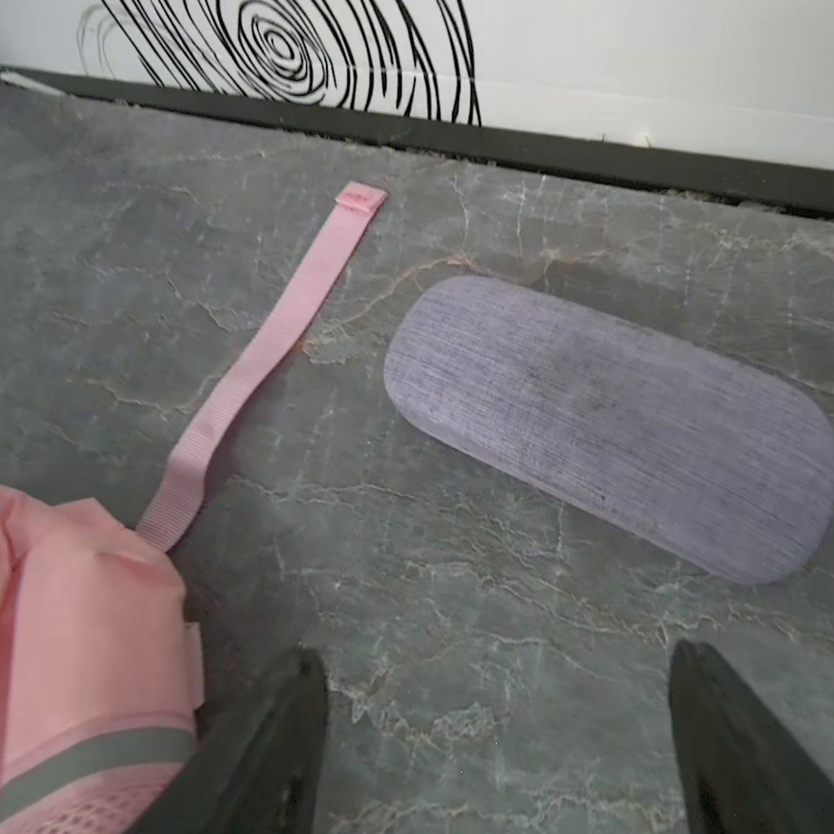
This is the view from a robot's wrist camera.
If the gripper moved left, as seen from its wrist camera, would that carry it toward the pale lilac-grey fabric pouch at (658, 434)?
no
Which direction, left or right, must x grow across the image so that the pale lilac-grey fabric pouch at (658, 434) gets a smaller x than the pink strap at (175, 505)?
left
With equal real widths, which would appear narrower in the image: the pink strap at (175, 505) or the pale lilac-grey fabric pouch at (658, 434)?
the pink strap
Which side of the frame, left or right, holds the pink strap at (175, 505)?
left
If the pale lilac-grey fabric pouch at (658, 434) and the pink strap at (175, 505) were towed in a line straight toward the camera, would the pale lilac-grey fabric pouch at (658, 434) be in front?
yes
